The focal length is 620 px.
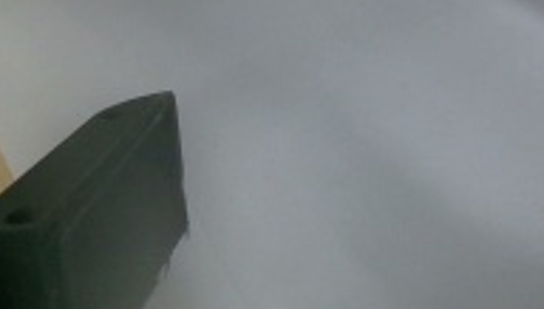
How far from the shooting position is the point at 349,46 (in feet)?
0.57

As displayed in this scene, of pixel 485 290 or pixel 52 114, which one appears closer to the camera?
pixel 485 290

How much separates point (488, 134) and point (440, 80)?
2.1cm

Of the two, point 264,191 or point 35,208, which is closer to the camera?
point 35,208

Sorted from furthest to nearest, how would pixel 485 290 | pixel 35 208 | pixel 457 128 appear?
pixel 457 128
pixel 485 290
pixel 35 208

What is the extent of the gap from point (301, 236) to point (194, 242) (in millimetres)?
27

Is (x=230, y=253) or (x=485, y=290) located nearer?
(x=485, y=290)

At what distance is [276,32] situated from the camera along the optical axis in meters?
0.19

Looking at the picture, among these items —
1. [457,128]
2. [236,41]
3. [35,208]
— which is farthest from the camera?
[236,41]

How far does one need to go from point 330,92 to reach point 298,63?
15 millimetres

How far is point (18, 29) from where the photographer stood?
0.22 metres

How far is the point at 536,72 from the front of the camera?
15.2cm

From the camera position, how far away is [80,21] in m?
0.21

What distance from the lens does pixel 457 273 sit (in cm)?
13.5

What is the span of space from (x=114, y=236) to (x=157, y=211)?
0.01 m

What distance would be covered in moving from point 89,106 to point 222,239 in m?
0.06

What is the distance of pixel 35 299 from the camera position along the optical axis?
0.225ft

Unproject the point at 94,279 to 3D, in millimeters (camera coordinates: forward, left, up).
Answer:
(75, 19, -14)

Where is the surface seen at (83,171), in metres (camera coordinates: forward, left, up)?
(0.078, 0.022, -0.002)

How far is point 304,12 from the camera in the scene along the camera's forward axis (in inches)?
7.36

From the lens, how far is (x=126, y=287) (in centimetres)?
8.4

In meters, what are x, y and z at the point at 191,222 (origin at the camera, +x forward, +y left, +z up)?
(0.162, 0.019, -0.017)
